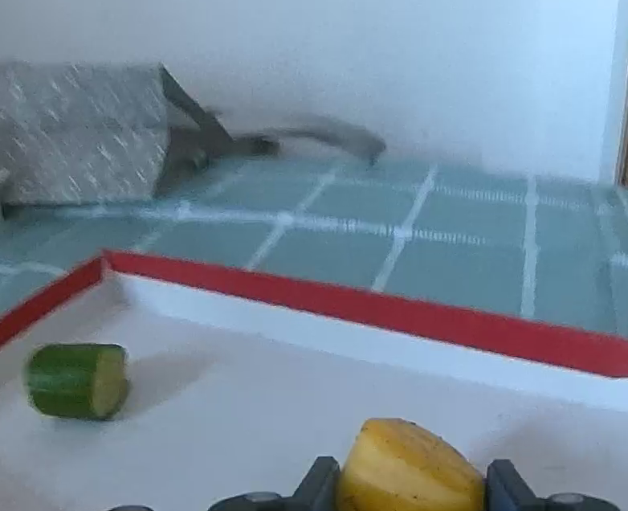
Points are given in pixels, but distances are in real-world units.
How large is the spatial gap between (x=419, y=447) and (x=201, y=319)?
0.211 meters

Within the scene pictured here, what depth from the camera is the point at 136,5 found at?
758mm

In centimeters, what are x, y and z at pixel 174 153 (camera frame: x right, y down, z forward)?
(-12.5, -9.1, 52.0)

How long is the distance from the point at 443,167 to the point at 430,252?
0.616ft

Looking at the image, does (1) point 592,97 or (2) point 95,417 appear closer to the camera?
(2) point 95,417

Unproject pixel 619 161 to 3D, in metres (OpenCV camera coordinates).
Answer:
(0.315, -0.107, 0.567)

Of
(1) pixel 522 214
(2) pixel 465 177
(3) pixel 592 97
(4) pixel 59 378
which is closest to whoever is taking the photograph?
(4) pixel 59 378

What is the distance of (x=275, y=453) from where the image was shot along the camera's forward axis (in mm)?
232

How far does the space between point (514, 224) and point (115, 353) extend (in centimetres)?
30.8

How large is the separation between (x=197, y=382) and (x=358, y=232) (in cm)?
19.1

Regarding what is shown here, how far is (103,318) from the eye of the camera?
1.097 ft

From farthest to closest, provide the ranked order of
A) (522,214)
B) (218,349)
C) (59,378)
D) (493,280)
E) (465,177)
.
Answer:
1. (465,177)
2. (522,214)
3. (493,280)
4. (218,349)
5. (59,378)

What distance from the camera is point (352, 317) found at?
0.286m

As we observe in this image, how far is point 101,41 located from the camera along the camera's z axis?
2.601 feet

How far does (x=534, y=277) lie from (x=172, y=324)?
220mm

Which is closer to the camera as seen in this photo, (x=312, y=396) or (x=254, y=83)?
(x=312, y=396)

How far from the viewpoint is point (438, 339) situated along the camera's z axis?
0.878ft

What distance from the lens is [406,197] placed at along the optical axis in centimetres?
48.7

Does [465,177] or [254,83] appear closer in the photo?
[465,177]

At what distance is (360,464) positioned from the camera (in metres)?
0.128

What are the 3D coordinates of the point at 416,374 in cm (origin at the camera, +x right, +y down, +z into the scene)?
(4.7, 5.4, 26.9)

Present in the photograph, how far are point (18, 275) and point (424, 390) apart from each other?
309mm

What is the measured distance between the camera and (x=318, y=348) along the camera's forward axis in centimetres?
29.3
